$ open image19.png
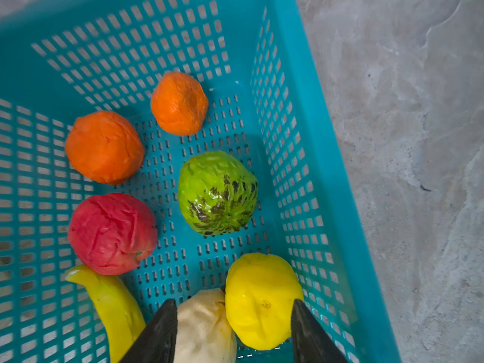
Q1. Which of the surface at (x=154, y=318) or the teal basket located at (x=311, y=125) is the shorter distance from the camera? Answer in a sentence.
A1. For the surface at (x=154, y=318) versus the teal basket located at (x=311, y=125), closer to the camera is the surface at (x=154, y=318).

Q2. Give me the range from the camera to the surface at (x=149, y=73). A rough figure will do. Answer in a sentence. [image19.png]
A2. Looking through the camera, the surface at (x=149, y=73) is about 9 inches away.

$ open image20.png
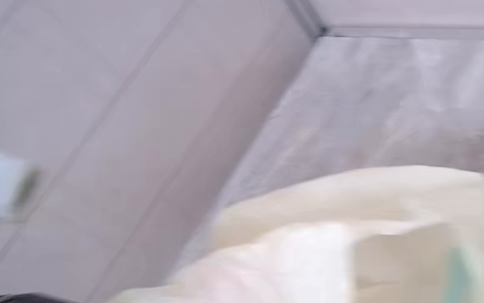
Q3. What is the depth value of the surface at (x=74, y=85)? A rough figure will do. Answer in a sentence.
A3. From where the picture was taken, the surface at (x=74, y=85) is about 26 inches away.

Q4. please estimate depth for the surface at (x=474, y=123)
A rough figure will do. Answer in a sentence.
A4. Along the camera's viewing axis, the surface at (x=474, y=123) is 18 inches out.

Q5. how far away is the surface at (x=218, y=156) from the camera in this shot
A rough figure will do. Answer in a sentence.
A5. The surface at (x=218, y=156) lies at roughly 30 inches from the camera.

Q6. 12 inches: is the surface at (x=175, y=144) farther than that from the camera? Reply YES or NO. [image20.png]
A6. YES

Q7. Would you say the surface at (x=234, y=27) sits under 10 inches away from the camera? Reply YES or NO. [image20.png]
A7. NO

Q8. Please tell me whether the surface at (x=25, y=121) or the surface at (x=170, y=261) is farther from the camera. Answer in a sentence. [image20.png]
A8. Comparing how far the surface at (x=25, y=121) and the surface at (x=170, y=261) are from the camera, the farther is the surface at (x=170, y=261).

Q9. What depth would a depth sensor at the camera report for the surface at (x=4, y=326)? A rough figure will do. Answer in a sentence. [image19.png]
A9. Measured from the camera, the surface at (x=4, y=326) is 6 inches away.

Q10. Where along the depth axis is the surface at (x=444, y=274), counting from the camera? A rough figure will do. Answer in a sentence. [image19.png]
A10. Measured from the camera, the surface at (x=444, y=274) is 7 inches away.

